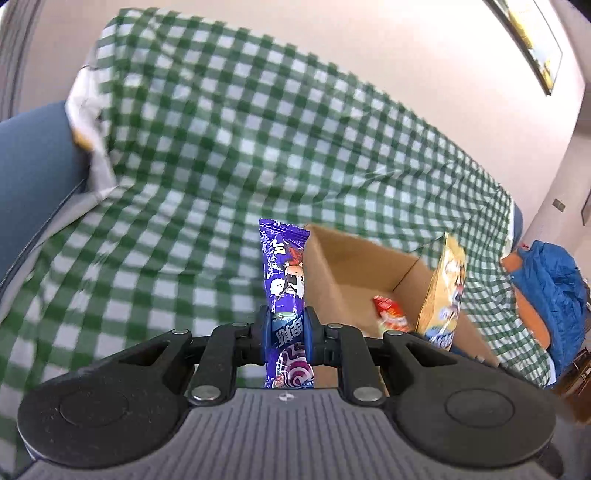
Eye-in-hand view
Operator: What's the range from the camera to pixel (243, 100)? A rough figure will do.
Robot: 56 cm
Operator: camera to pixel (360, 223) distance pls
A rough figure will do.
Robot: 71 cm
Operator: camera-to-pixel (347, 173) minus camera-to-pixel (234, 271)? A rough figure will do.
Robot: 22 cm
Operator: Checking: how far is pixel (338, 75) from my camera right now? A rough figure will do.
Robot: 61 cm
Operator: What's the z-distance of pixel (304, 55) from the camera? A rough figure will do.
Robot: 56 cm
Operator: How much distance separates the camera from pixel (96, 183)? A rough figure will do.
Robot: 40 cm
